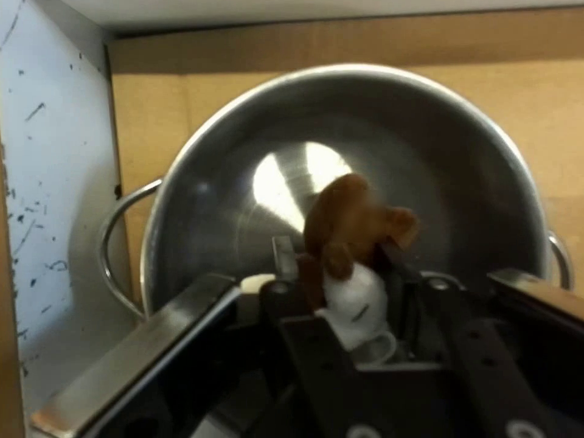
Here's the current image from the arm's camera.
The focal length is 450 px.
<question>What's the as-the-crow-flies distance from the spot at pixel (278, 304) to the spot at pixel (424, 38)?
a. 79 mm
b. 125 mm
c. 50 mm</question>
<answer>b. 125 mm</answer>
<question>Tell me the distance from the camera to the spot at pixel (171, 56).
a. 85 mm
b. 40 mm
c. 180 mm</question>
<answer>c. 180 mm</answer>
<question>Distance from camera to the spot at pixel (125, 104) minus distance to the spot at pixel (52, 353): what is it?
a. 22 mm
b. 81 mm
c. 42 mm
d. 157 mm</question>
<answer>c. 42 mm</answer>
